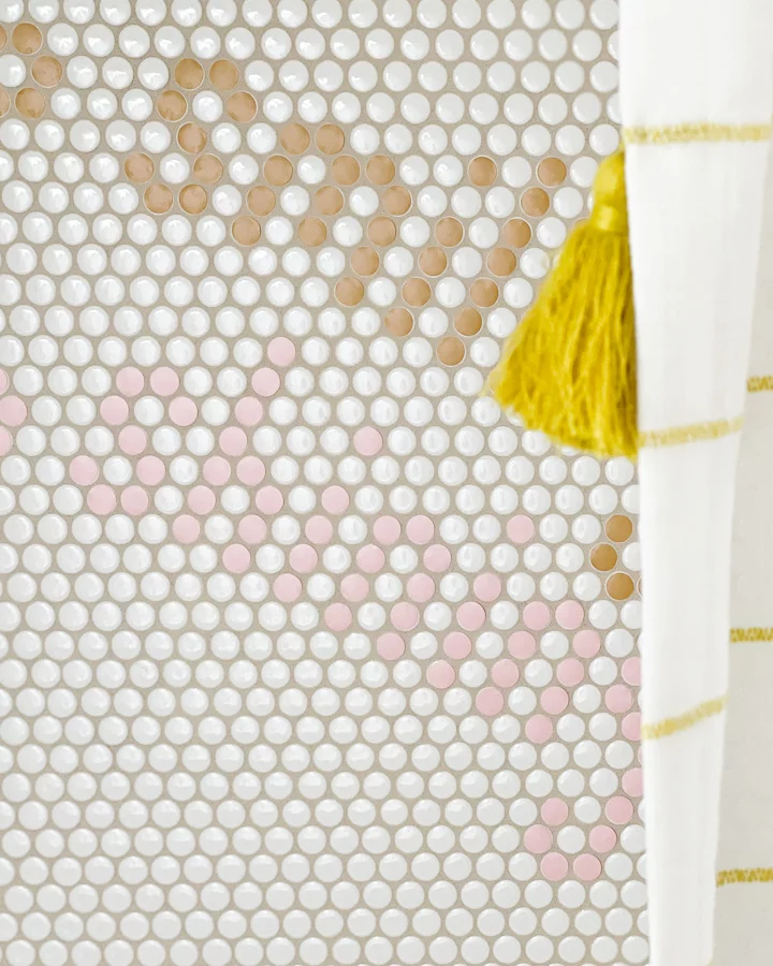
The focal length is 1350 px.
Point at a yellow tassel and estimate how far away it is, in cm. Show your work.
Position in the image: (580, 337)
Edges: (563, 444), (610, 157)
Apparent span = sqrt((610 - 563)^2 + (444 - 157)^2) = 291 px
Physical span ≈ 14.0 cm
Depth = focal length * physical span / apparent span = 1350 * 14.0 / 291 = 64.9 cm
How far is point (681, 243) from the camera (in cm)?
61.5
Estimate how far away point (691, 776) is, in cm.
65.6
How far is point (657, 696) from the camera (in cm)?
64.9
